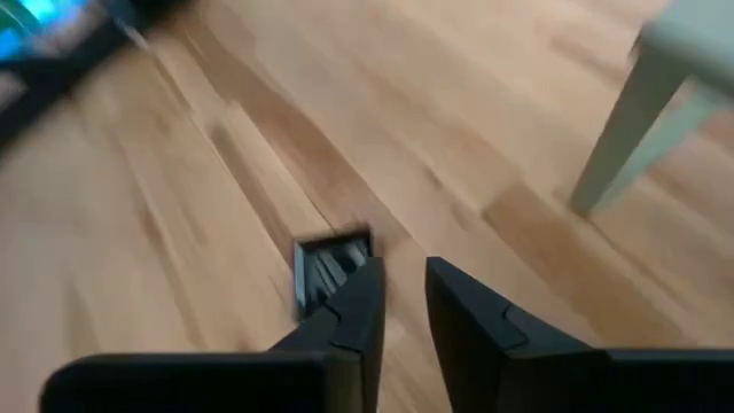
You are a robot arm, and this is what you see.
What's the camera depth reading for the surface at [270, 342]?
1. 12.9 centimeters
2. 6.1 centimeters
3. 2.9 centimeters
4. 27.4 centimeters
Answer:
4
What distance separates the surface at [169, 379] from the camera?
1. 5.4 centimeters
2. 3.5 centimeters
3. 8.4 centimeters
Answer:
2
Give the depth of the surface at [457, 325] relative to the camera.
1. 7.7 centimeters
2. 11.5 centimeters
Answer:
1
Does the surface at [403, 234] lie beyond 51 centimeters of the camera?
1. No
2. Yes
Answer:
1
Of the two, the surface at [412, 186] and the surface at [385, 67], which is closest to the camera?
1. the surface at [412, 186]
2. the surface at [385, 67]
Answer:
1
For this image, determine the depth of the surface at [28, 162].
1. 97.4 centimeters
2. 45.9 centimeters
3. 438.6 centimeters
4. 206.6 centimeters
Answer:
2
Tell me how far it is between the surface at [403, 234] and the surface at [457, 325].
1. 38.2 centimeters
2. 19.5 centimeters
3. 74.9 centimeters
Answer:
2
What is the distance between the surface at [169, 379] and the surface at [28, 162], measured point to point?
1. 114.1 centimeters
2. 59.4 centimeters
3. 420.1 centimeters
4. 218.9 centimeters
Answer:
2
